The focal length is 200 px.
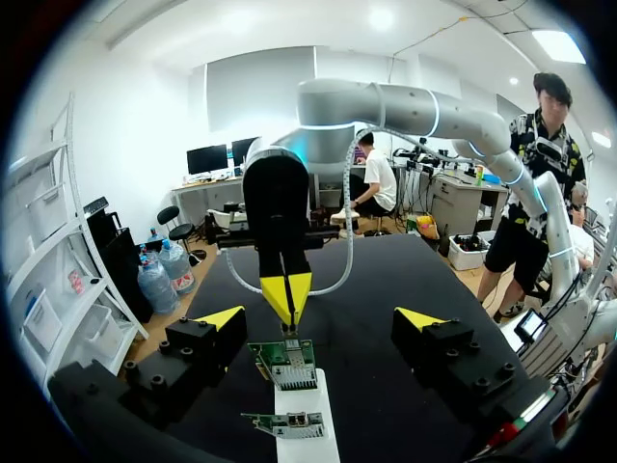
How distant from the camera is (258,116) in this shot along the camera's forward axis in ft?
7.803

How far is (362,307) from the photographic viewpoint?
15.76 inches

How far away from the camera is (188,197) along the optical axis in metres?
2.452

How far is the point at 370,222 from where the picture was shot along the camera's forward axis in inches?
96.81

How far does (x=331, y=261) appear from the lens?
1.811 feet

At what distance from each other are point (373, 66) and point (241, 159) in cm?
235.5

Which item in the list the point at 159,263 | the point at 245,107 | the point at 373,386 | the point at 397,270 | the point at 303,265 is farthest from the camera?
the point at 245,107

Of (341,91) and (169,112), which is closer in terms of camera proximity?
(341,91)

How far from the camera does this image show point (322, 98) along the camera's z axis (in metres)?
0.196

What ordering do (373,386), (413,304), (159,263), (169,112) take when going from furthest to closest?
(169,112) → (159,263) → (413,304) → (373,386)

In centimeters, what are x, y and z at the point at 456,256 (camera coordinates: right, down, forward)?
(126.6, 18.5, 154.5)

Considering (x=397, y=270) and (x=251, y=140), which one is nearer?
(x=397, y=270)

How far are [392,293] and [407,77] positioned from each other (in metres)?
3.282

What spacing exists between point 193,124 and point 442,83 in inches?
150.50

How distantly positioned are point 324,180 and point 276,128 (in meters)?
1.011

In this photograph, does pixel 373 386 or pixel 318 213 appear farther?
pixel 318 213

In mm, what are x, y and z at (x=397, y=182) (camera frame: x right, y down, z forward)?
(1010, -676, 2388)

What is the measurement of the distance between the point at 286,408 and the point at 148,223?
230.7 cm

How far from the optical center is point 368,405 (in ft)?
0.697

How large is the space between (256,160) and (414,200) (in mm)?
2445

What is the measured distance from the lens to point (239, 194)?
279.8 centimetres

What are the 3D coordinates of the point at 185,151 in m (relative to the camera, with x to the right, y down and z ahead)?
(-1.935, -1.224, 2.313)

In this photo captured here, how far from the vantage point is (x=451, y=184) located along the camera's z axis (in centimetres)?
152.2
